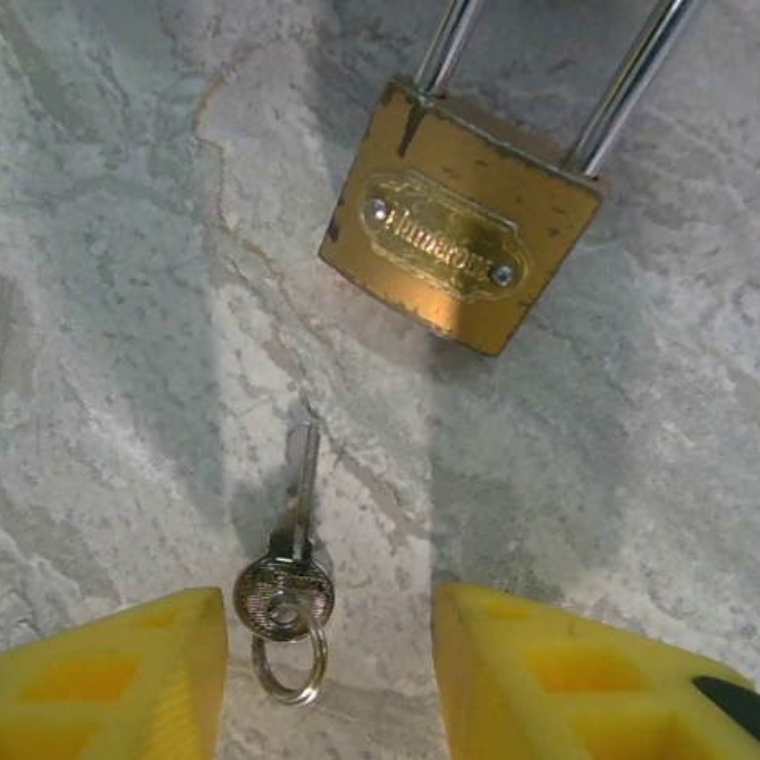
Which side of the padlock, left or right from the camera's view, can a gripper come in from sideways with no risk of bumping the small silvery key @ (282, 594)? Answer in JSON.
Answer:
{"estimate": "right"}
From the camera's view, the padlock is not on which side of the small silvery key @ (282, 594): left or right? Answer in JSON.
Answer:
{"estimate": "left"}
